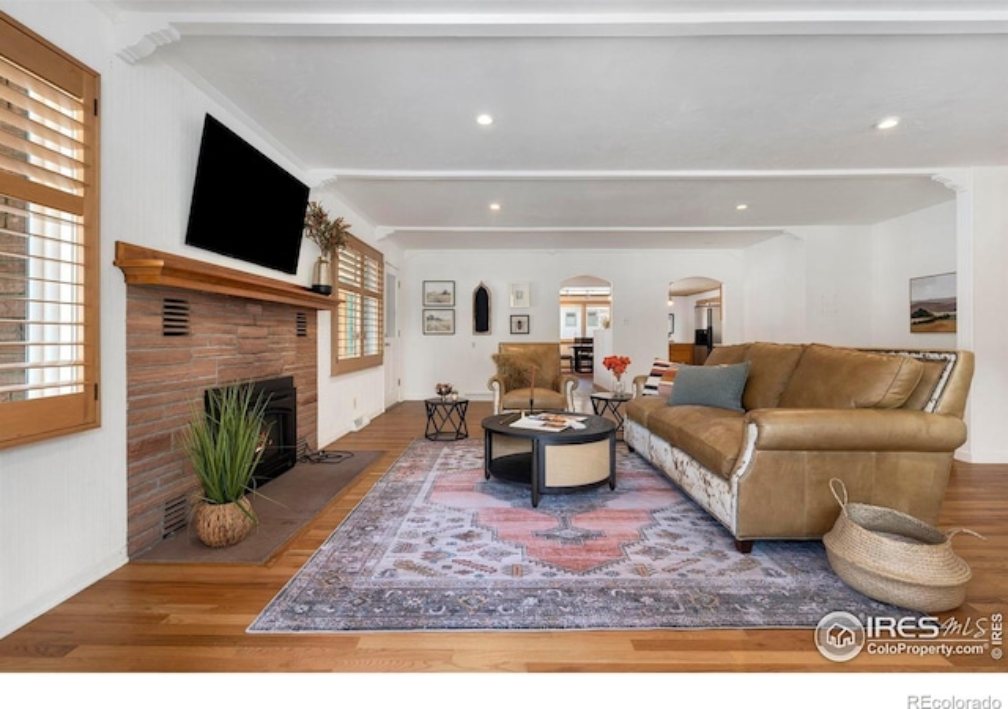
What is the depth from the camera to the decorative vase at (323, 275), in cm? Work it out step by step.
Edge pixels: (325, 255), (321, 294)
Real span across the line of sight ≈ 32.5 cm
Span in the image = √((325 − 321)² + (294 − 255)²) = 39 px
Focal length ≈ 490 px
Depth = focal length × real span / span in the image = 490 × 32.5 / 39 = 408.3 cm
